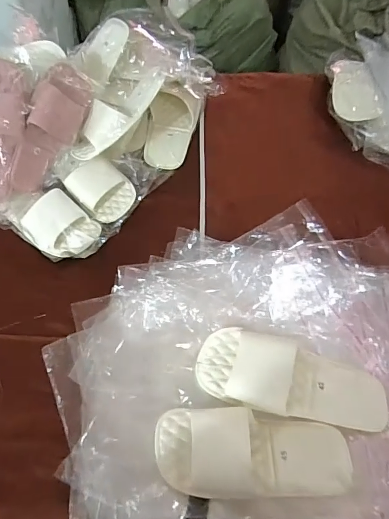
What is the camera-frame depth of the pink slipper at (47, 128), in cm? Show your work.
Edges: (65, 62), (23, 194)
Real size across the line of sight ≈ 25.2 cm
Size in pixels = √((65 - 23)² + (194 - 62)²) = 139 px
Focal length ≈ 380 px
Distance = focal length · real size / size in pixels = 380 · 25.2 / 139 = 68.9 cm
